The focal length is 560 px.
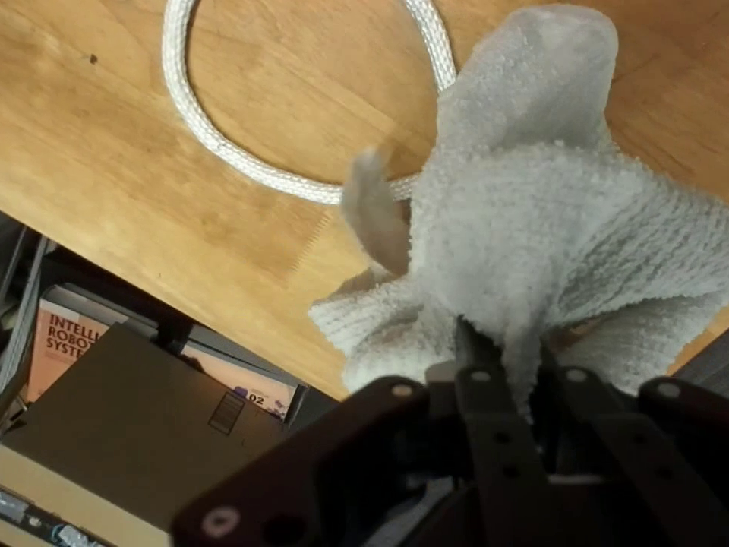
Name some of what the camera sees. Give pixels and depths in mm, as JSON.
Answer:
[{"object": "towel", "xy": [506, 219], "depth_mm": 145}]

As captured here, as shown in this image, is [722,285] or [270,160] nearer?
[722,285]

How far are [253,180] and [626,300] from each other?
11.47 inches

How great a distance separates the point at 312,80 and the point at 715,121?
0.24 metres

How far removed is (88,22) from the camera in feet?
1.19

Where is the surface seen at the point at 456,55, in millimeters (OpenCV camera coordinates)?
(54, -128, 326)

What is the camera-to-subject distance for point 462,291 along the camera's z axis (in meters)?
0.15

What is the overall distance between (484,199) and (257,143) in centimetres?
26.2

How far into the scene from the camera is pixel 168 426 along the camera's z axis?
2.778 feet

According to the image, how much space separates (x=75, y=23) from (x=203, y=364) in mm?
673

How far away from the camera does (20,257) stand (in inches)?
55.42

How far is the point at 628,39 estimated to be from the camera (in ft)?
0.99

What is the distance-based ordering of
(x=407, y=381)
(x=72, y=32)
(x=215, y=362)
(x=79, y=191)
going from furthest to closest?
(x=215, y=362) > (x=79, y=191) > (x=72, y=32) > (x=407, y=381)

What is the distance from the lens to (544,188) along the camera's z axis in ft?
0.47

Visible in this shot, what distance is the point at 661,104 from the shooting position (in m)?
0.32

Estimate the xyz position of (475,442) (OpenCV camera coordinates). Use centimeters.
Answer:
(1.9, 2.9, 9.5)

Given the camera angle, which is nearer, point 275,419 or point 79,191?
point 79,191

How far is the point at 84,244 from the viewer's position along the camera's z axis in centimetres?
44.6
